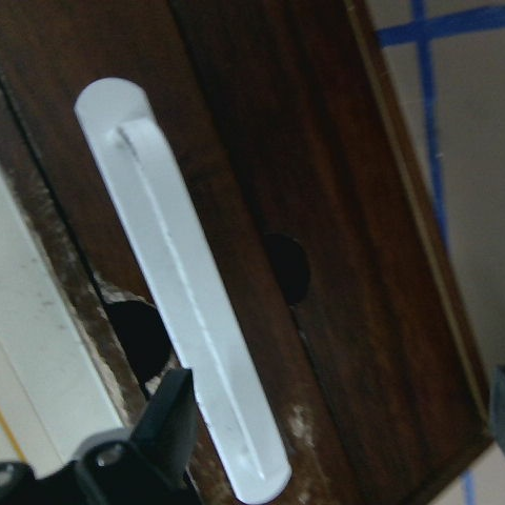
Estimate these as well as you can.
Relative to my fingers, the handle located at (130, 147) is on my left.
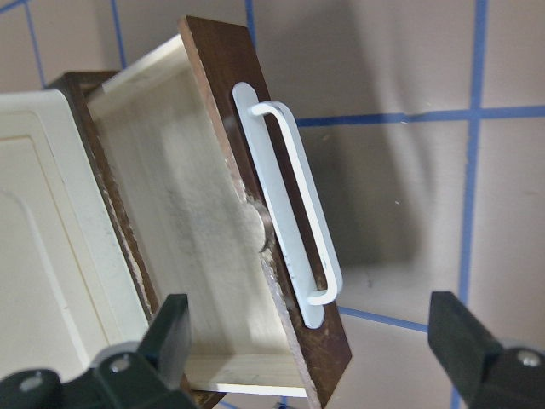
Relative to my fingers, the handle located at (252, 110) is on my left.
